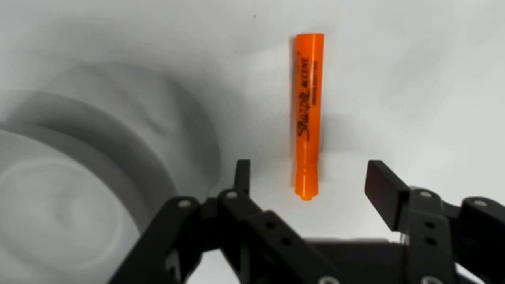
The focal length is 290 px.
A grasp on the orange marker requires a jaw opening of about 17 millimetres.
The longest side of the orange marker is approximately 118 millimetres.
Seen from the camera, the bowl lies at a depth of 215 millimetres.
